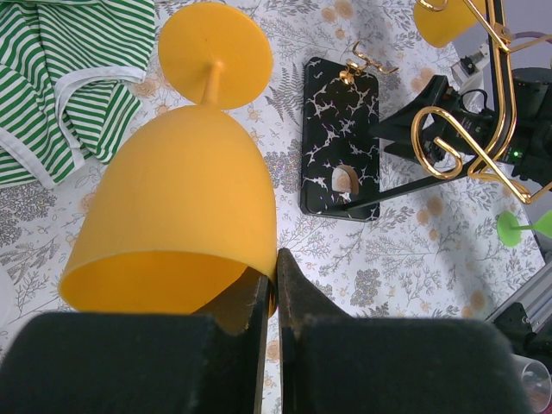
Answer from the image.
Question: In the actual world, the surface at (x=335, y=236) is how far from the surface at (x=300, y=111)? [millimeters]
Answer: roughly 211 millimetres

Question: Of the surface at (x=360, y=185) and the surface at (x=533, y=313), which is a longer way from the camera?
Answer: the surface at (x=533, y=313)

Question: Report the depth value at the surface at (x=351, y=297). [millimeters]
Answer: roughly 533 millimetres

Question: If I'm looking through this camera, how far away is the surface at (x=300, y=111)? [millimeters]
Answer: roughly 547 millimetres

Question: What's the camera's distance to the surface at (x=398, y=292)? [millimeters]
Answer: roughly 571 millimetres

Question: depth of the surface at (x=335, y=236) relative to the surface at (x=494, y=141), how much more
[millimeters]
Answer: roughly 235 millimetres

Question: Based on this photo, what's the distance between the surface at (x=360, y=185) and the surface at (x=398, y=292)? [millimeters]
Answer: roughly 195 millimetres

